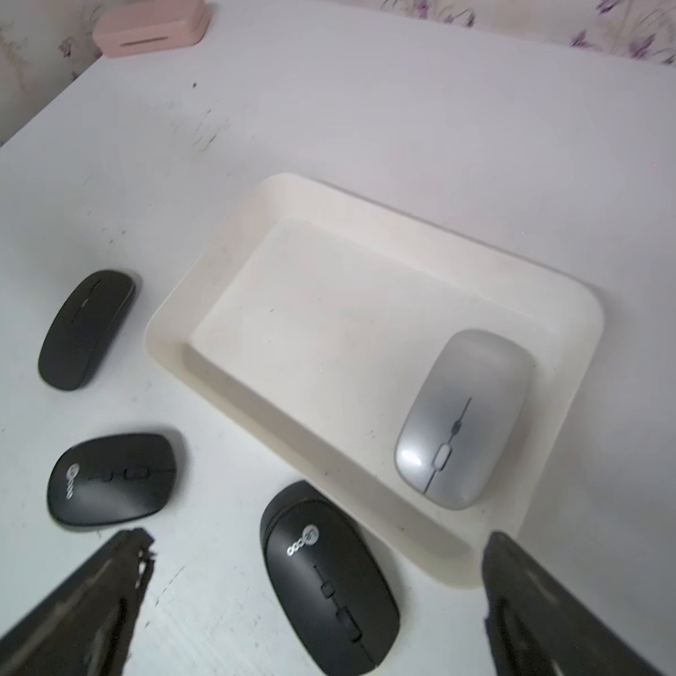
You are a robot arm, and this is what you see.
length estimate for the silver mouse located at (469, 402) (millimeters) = 116
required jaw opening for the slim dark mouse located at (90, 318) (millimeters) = 56
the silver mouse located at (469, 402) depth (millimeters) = 243
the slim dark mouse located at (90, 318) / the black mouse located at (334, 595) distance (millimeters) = 283
